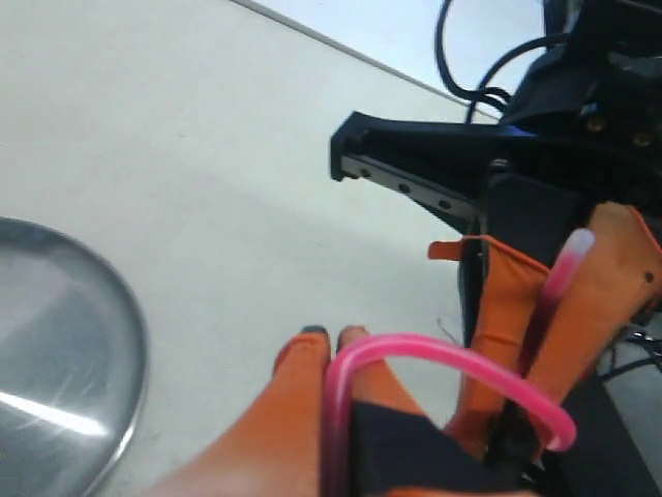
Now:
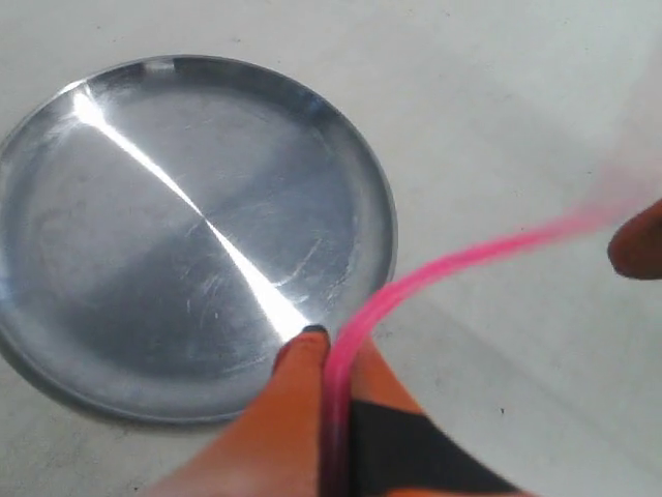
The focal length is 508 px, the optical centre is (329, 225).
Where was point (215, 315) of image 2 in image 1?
out of view
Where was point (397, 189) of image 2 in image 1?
[150, 300]
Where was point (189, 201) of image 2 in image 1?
out of view
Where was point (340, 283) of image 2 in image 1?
[100, 401]
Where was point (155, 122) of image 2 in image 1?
out of view
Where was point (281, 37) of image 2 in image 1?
[18, 187]
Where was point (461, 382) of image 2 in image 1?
hidden
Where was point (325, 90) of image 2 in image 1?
[68, 227]
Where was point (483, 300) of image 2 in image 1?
[239, 376]
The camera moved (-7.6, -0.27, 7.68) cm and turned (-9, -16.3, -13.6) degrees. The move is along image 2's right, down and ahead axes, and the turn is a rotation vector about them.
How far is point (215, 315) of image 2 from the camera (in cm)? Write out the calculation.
In image 1: out of view, so can't triangulate
Estimated depth ≈ 30.2 cm
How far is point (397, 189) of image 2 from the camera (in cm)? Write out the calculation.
In image 1: (150, 300)
Lens distortion: small
Corrected for the turn = (150, 300) rotated by (9, 16.3, 13.6) degrees = (298, 193)
Shift in x = 298 − 397 = -99 px
Pixels from centre = 298 − 329 = -31 px
Depth = (focal length × move right − pixels from centre × move ahead) / shift = (508 × (-7.6) − (-31) × 7.68) / (-99) = (-3860.8 − (-238.08)) / (-99) = -3622.72 / (-99) = 36.6 cm
